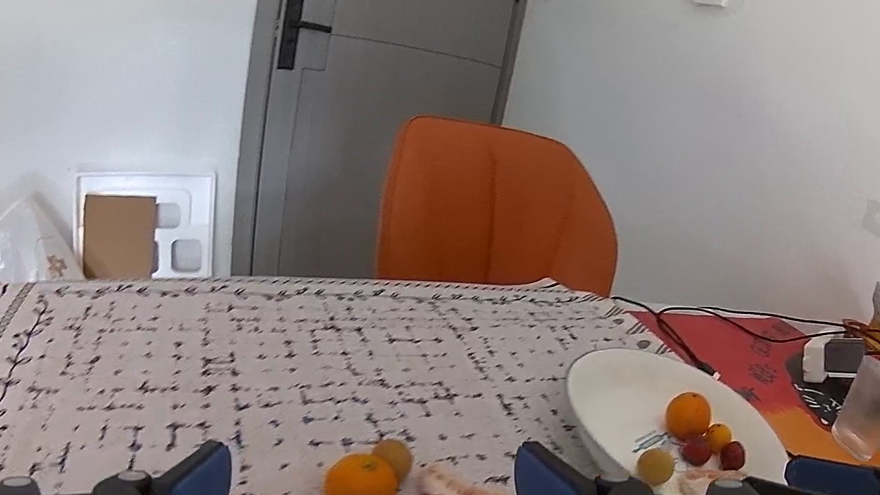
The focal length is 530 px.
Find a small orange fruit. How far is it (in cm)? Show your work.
Position in the image: (359, 482)
Endpoints: (324, 487), (397, 487)
Size in the image = 397 - 324 = 73 px
Physical size ≈ 3.9 cm
Depth = focal length × physical size / size in the image = 530 × 3.9 / 73 = 28.3 cm
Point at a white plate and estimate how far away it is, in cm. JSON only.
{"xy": [618, 389], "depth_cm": 41.1}
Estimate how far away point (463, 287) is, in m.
0.585
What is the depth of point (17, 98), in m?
1.265
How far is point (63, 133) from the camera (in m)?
1.373
